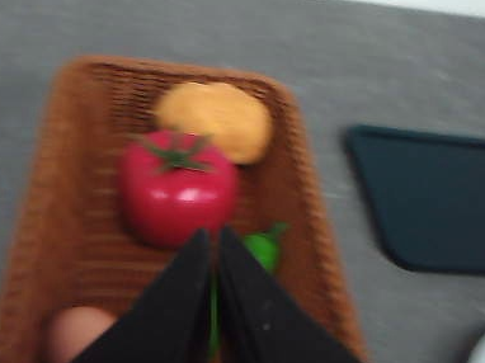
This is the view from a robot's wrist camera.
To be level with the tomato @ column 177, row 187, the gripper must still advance 8.7 inches.
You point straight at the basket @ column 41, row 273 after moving 3.9 inches left and 5.3 inches down.
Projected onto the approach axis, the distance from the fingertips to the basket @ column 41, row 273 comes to 6.8 inches.
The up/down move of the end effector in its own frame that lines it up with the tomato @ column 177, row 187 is 4.2 inches down.
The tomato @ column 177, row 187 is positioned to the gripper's left.
